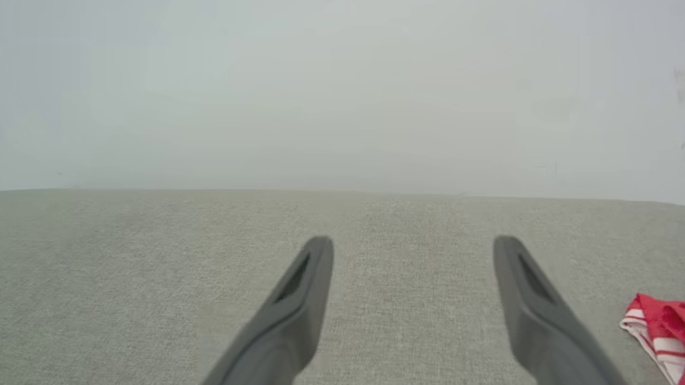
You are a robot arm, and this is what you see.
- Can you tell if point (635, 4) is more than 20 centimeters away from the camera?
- yep
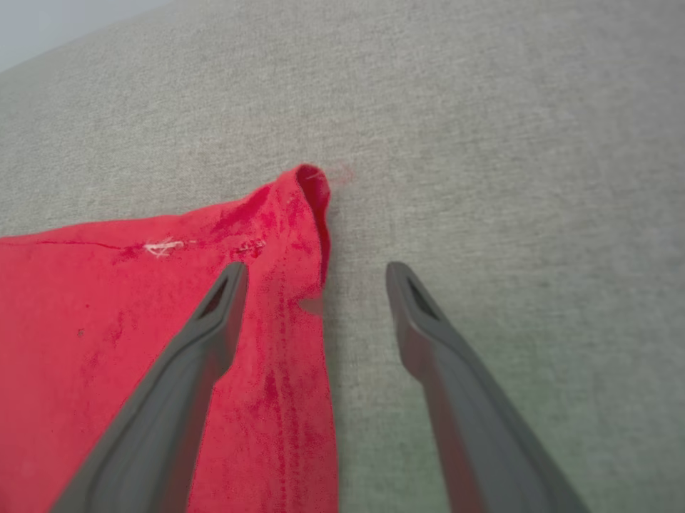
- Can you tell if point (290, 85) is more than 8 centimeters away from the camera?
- yep
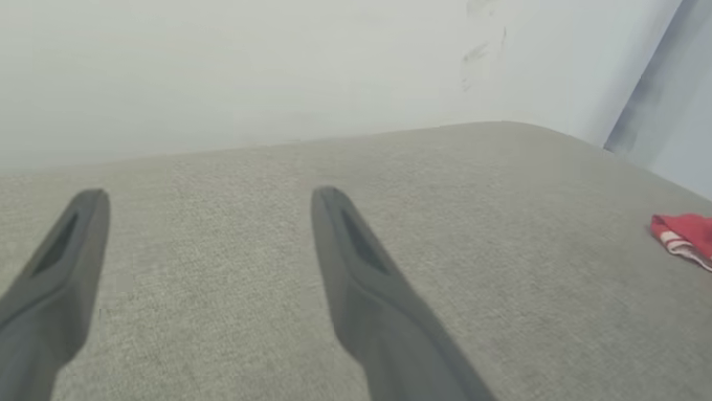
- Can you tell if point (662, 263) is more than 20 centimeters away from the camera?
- yep
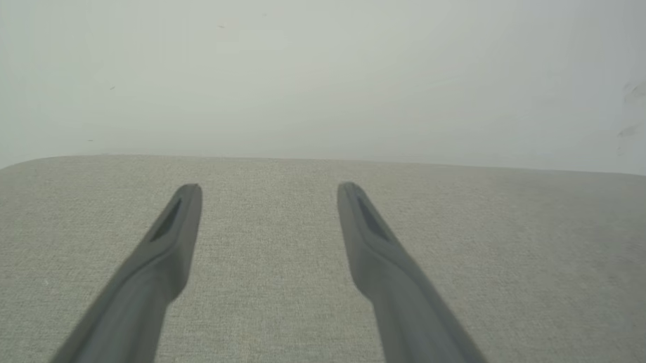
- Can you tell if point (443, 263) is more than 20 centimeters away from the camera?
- yep
